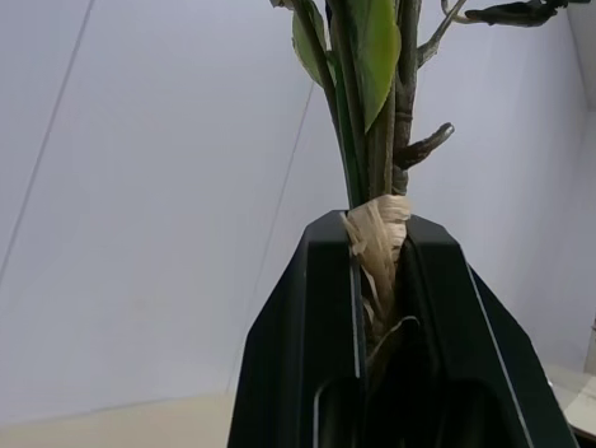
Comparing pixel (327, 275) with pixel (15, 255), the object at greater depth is pixel (15, 255).
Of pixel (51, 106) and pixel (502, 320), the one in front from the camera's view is pixel (502, 320).
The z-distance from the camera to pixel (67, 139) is 52.6 cm.
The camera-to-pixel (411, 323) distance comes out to 7.0 cm.
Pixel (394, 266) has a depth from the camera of 7.9 cm.
